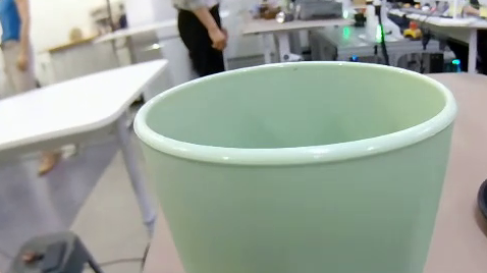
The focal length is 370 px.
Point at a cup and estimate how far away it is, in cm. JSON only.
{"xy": [296, 172], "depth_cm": 5.9}
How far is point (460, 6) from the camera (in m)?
1.901
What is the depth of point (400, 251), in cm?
7.5
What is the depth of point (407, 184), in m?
0.066
